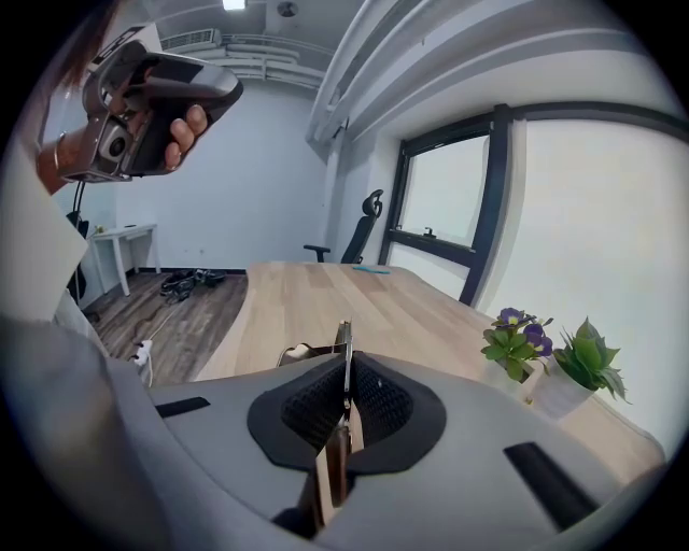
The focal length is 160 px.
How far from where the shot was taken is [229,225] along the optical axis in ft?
5.83

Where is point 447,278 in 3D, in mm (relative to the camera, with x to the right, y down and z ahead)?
(631, 29, 941)

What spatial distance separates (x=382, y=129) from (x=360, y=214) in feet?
2.56

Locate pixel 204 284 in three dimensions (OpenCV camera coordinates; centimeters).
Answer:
(-165.4, 12.7, 150.2)

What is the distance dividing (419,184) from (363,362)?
1.46 meters

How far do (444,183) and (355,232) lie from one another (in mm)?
755

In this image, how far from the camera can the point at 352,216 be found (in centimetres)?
161.6

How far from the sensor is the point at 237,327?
0.862 ft

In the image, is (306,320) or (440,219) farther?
(440,219)

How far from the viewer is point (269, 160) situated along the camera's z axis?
1709mm

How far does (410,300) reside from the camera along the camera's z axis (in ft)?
1.63

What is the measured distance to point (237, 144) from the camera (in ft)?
4.88

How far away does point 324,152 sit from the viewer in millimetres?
1903

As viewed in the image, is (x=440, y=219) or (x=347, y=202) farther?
(x=347, y=202)

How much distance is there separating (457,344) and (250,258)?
2347 mm

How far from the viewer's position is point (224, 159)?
1495 millimetres

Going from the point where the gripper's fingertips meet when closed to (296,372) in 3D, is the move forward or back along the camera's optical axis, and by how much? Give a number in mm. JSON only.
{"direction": "back", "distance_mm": 27}

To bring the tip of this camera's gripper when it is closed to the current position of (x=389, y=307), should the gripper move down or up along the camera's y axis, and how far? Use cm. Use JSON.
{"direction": "down", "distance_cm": 4.1}

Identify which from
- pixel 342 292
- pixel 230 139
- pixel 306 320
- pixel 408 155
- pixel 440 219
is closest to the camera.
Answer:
pixel 306 320

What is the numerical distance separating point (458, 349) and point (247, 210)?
236.4cm

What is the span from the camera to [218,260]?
1.84 meters

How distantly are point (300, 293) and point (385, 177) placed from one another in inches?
52.41

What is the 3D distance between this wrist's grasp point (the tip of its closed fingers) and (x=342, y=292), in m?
0.38

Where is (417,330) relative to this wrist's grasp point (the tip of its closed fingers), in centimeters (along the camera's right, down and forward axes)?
(16.5, 7.9, 23.9)

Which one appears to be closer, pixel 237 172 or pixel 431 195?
pixel 431 195

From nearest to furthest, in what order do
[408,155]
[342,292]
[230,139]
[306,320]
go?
[306,320] < [342,292] < [408,155] < [230,139]

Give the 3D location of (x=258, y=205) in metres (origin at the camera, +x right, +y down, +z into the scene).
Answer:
(-1.146, -0.883, 1.842)
